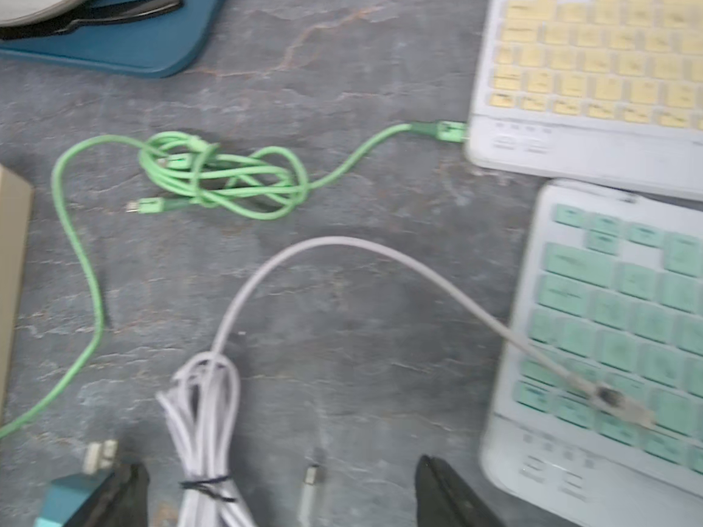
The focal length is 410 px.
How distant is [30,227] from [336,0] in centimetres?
26.7

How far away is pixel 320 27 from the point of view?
0.944 feet

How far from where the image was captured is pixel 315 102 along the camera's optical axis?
0.880 ft

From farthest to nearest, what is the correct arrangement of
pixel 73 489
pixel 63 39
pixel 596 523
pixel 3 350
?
pixel 63 39, pixel 3 350, pixel 596 523, pixel 73 489

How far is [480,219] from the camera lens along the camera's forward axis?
23.8 centimetres

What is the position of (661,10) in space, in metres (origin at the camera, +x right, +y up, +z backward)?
(0.176, 0.138, -0.267)

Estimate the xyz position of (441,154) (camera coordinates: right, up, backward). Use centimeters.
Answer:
(5.1, 6.0, -25.2)

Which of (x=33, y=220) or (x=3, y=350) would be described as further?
(x=33, y=220)

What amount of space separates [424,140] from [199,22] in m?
0.19

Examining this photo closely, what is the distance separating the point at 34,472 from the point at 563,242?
307mm

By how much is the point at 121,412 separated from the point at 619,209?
28.2cm

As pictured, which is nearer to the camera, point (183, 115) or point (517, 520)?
point (517, 520)

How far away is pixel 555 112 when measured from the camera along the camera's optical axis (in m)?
0.25

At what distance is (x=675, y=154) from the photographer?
0.24m

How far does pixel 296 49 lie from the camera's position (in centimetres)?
28.3

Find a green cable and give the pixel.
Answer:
[222, 175]

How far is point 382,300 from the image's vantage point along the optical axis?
8.93 inches

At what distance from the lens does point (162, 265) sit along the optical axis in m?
0.24
